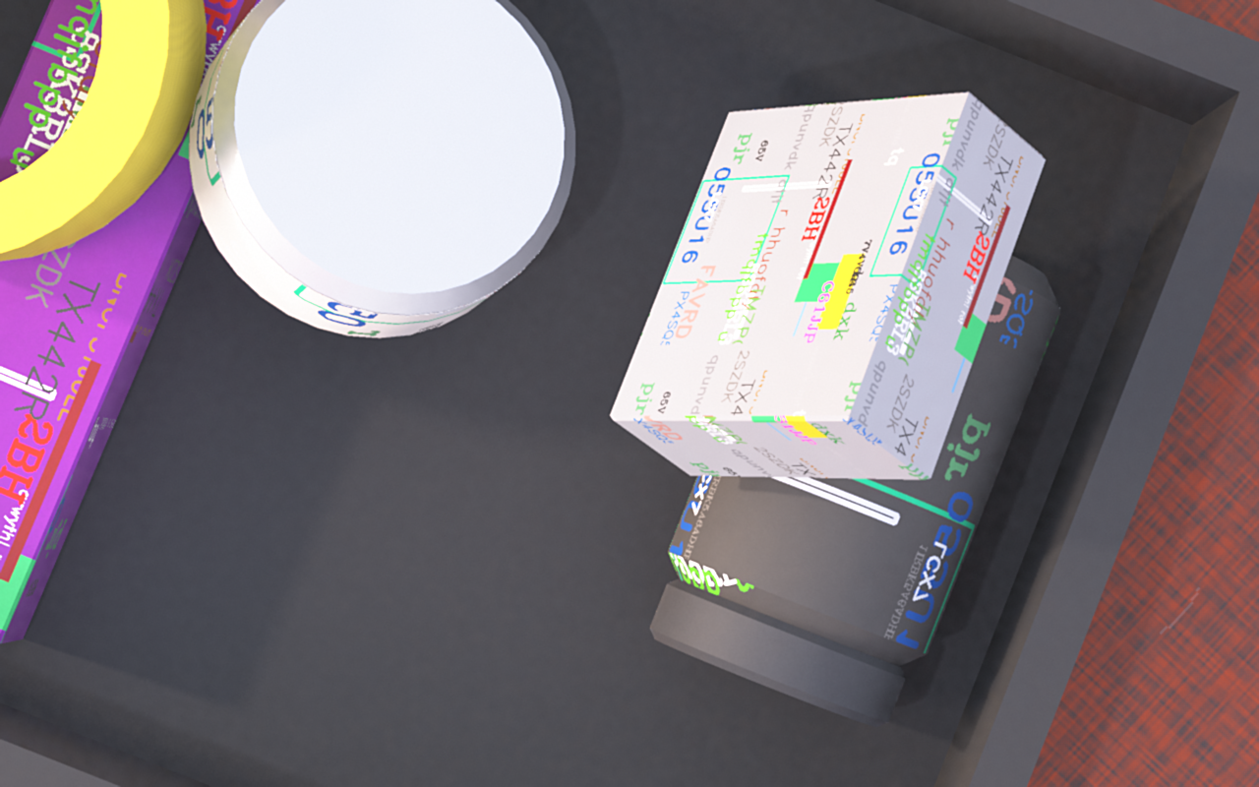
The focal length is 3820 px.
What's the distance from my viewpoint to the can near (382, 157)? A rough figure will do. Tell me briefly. Its depth is about 0.86 m.
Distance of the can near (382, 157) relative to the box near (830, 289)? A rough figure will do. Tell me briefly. I get 0.11 m.
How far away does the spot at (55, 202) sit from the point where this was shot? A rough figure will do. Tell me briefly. Its depth is about 0.84 m.
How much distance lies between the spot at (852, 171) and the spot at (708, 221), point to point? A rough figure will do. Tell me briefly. Roughly 0.04 m in a straight line.
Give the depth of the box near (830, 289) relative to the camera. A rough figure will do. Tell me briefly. Looks like 0.82 m.
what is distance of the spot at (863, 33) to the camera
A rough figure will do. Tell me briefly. Around 0.93 m.
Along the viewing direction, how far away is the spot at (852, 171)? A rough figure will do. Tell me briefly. 0.83 m, roughly.
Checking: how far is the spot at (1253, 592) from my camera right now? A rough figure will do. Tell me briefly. I'd estimate 0.93 m.
